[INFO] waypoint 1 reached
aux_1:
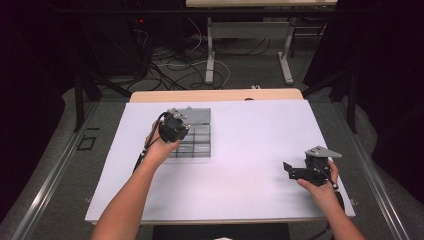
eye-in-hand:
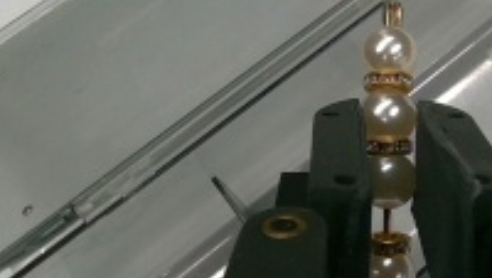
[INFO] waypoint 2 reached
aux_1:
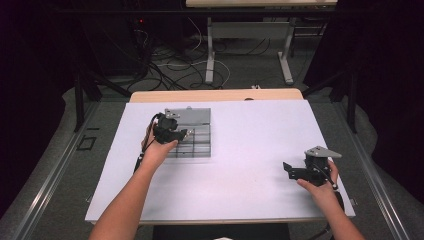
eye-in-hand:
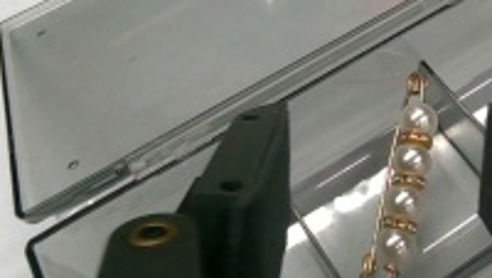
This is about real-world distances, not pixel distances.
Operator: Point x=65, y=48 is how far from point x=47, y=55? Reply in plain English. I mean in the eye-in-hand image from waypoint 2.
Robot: I get 0.3 inches.
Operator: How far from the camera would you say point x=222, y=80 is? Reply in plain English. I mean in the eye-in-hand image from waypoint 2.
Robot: It's about 8.1 inches away.
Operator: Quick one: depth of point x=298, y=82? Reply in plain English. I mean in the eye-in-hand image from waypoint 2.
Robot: That's 6.0 inches.
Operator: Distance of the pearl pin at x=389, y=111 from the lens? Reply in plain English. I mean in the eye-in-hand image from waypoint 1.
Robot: Its depth is about 3.9 inches.
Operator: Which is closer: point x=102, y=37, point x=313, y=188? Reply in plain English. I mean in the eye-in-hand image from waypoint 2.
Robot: Point x=313, y=188, I think.
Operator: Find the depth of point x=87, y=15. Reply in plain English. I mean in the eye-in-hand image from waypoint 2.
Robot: Depth: 9.3 inches.
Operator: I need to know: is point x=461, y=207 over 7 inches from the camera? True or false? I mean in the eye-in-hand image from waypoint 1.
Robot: False
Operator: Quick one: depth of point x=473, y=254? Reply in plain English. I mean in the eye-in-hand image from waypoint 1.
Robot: 3.0 inches or so.
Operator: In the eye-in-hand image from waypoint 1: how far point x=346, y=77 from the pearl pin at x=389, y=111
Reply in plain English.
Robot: I get 2.8 inches.
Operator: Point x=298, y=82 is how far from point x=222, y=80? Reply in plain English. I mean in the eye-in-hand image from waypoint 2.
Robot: Just about 2.3 inches.
